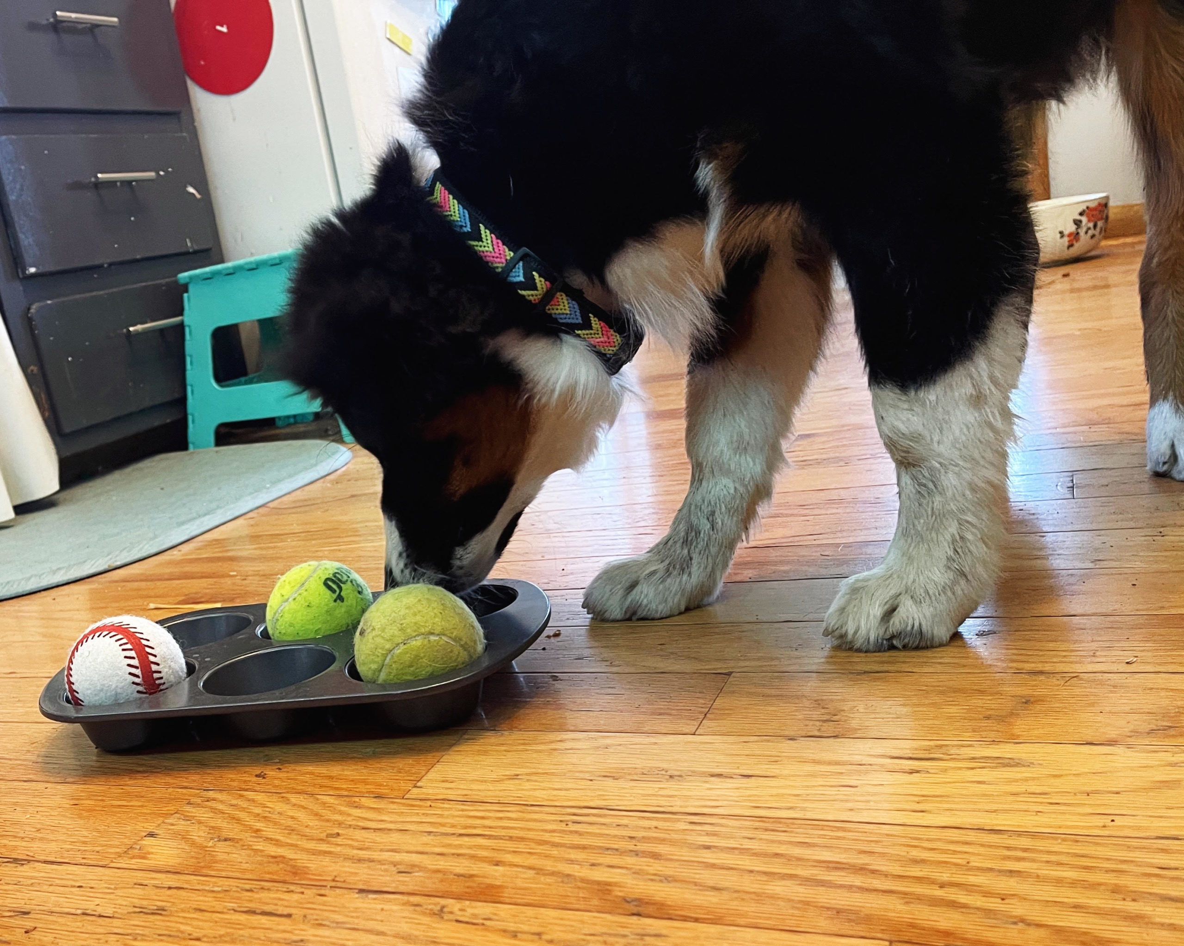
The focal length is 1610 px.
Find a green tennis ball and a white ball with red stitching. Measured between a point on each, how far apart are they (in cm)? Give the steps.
Green tennis ball: pixel (416, 636), depth ≈ 84.0 cm
White ball with red stitching: pixel (122, 662), depth ≈ 86.4 cm
Gap across the image ≈ 16.1 cm
Depth gap = 86.4 - 84.0 = 2.4 cm
Total distance = √(gap across the image² + depth gap²) = √(16.1² + 2.4²) = 16.3 cm
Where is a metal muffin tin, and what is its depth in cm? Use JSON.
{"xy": [302, 675], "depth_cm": 91.5}
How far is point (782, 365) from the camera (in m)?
1.02
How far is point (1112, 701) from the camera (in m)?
0.77
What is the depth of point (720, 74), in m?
0.84
